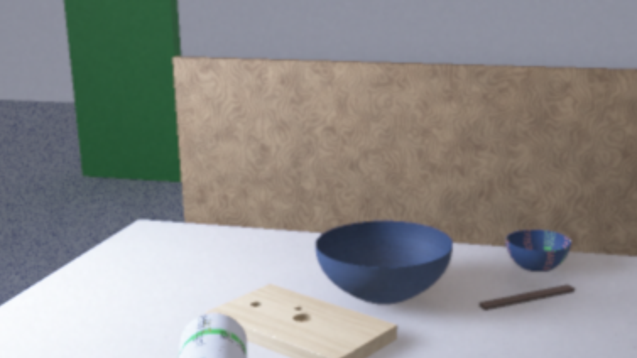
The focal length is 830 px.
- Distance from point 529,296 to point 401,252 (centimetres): 17.9 centimetres
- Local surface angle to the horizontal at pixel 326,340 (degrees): 0 degrees
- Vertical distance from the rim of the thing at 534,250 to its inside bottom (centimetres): 2.9 centimetres
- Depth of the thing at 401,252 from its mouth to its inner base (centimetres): 6.1 centimetres
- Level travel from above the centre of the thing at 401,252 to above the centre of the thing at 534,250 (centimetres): 22.8 centimetres
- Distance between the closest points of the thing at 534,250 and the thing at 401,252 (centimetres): 10.3 centimetres
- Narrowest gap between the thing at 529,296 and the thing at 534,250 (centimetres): 4.5 centimetres
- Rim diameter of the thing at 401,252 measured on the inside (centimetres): 16.7 centimetres
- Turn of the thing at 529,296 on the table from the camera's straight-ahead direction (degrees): 69 degrees
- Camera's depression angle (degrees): 15 degrees
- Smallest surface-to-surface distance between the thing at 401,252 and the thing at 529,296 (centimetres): 5.4 centimetres
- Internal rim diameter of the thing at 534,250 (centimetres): 8.3 centimetres
